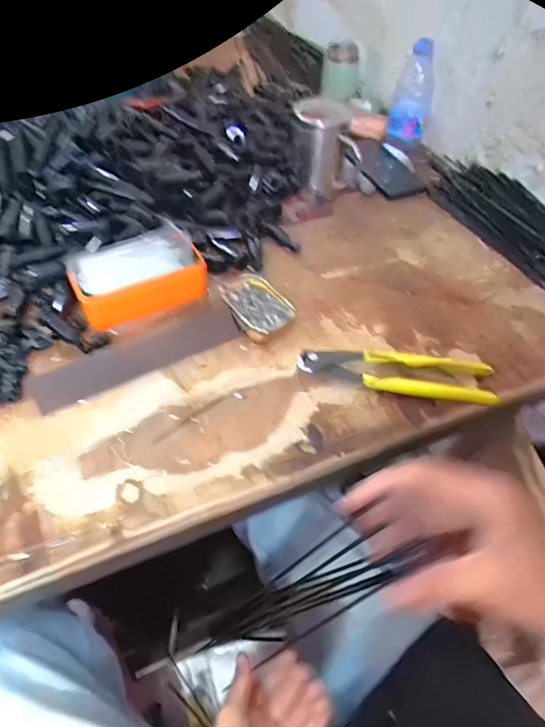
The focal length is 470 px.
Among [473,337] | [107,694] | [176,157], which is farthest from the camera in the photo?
[176,157]

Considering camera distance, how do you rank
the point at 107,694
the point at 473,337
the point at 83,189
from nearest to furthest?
the point at 107,694 → the point at 473,337 → the point at 83,189

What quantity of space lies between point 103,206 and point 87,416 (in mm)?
305

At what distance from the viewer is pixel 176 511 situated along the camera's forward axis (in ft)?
1.314

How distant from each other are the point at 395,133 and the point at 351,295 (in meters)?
0.438

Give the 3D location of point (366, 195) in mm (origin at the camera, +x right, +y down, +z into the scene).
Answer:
(150, -268, 745)

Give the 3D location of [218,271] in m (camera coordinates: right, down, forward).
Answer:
(-0.071, -0.121, 0.613)

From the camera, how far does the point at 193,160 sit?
704mm

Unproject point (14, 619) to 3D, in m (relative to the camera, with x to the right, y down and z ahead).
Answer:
(-0.231, 0.230, 0.419)

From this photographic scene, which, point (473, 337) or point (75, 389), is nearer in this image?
point (75, 389)

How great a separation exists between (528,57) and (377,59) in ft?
1.215

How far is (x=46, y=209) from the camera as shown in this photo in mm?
619

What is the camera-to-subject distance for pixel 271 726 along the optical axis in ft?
1.327

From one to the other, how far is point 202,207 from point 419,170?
1.350 ft

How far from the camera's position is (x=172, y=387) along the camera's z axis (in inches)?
19.26

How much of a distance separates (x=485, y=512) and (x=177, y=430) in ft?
0.959

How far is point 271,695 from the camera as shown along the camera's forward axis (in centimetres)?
42.0

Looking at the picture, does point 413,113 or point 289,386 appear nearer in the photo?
point 289,386

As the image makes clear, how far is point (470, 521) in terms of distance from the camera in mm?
254

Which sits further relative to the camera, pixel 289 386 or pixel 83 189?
pixel 83 189

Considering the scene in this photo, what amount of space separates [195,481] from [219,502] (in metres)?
0.029

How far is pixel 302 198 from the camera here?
28.54 inches

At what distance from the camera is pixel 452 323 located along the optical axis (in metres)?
0.563
